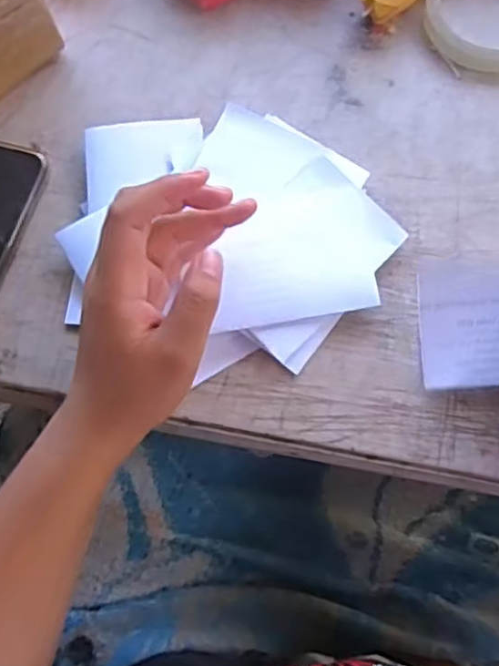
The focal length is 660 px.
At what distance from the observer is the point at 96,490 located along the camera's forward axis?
1.133 feet

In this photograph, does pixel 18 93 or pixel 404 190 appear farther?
pixel 18 93

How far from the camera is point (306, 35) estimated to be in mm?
446

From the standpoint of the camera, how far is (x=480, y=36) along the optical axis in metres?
0.429

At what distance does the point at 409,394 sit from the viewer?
36.8 cm

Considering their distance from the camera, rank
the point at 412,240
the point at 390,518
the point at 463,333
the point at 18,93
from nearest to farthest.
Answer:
the point at 463,333 < the point at 412,240 < the point at 18,93 < the point at 390,518

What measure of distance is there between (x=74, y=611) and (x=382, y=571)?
222mm

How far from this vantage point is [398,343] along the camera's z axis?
0.376m

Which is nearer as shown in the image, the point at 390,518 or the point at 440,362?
the point at 440,362

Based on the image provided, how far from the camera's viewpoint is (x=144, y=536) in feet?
1.463

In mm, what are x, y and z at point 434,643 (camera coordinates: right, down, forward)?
(132, 219, 470)

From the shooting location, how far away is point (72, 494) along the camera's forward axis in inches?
13.33

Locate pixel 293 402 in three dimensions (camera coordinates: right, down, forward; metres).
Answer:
(0.026, 0.038, 0.374)

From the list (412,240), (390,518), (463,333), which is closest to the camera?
(463,333)

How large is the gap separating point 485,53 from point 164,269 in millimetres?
264

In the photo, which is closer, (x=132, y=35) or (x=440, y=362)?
(x=440, y=362)

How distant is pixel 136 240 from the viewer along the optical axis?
301mm

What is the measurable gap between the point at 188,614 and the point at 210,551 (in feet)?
0.134

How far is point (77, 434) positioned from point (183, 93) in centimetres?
24.0

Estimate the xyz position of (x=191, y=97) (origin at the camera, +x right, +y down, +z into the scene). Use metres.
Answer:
(-0.038, -0.157, 0.438)

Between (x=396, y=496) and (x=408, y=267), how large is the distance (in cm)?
22.5

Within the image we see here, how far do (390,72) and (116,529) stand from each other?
35.1 cm

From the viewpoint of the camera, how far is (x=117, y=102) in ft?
1.453
